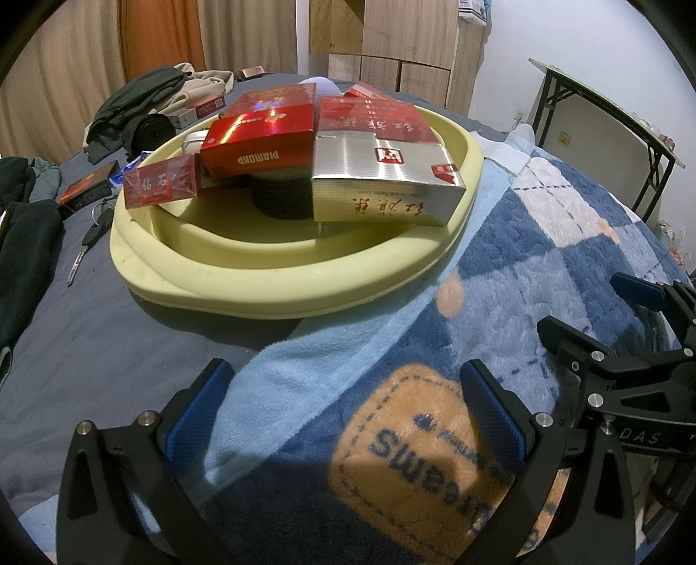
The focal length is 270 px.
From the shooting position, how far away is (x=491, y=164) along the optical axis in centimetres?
20.4

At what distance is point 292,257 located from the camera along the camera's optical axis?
11.0 centimetres

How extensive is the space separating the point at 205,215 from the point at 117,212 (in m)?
0.066

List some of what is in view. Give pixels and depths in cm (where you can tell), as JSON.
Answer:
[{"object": "small red box", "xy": [85, 191]}, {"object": "key", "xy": [82, 252]}, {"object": "yellow basin", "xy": [283, 296], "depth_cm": 9.1}]

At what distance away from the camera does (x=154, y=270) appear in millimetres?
100

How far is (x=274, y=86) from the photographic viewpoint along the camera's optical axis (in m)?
0.396

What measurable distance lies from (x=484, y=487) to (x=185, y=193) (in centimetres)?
18.7

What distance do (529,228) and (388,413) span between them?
159 mm

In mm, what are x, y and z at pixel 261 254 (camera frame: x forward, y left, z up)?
(111, 35, 13)

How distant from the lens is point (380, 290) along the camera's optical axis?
101mm

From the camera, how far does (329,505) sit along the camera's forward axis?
0.237 feet

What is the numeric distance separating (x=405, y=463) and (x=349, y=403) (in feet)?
0.107

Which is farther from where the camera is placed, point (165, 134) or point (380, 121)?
point (165, 134)

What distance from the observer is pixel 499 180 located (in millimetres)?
189

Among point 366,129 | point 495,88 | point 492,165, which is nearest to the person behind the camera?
point 366,129

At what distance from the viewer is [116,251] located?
0.355 feet

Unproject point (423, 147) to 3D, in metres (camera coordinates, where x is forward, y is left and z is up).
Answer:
(0.097, -0.033, 0.057)

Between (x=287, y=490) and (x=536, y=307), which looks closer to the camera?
(x=287, y=490)
